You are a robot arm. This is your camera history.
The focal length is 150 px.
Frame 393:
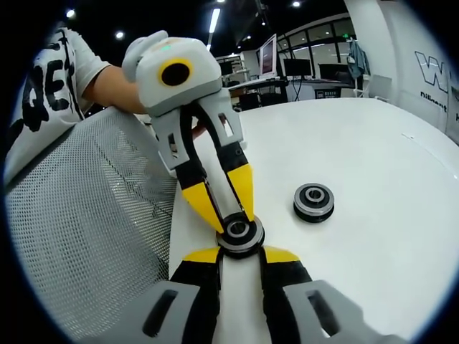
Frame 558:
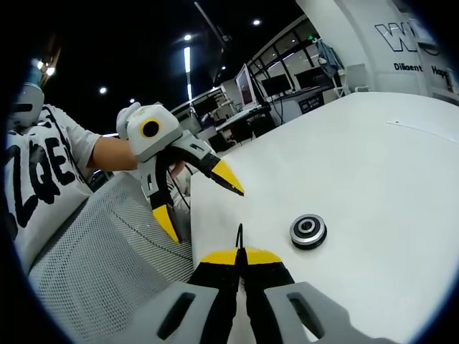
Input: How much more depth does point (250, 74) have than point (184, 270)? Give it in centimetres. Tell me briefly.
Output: I'd say 43.1 centimetres.
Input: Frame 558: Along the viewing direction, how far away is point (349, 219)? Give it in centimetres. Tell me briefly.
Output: About 14.2 centimetres.
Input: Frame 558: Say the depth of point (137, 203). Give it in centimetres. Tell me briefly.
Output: About 24.3 centimetres from the camera.
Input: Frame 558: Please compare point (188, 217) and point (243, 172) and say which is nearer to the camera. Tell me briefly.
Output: point (188, 217)
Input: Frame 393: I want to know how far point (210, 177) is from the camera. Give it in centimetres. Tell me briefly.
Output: Approximately 23.5 centimetres.
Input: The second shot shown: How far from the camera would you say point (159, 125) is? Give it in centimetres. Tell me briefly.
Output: Point (159, 125) sits about 17.3 centimetres away.
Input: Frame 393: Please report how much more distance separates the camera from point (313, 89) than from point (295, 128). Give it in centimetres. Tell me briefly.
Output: Roughly 121.2 centimetres.
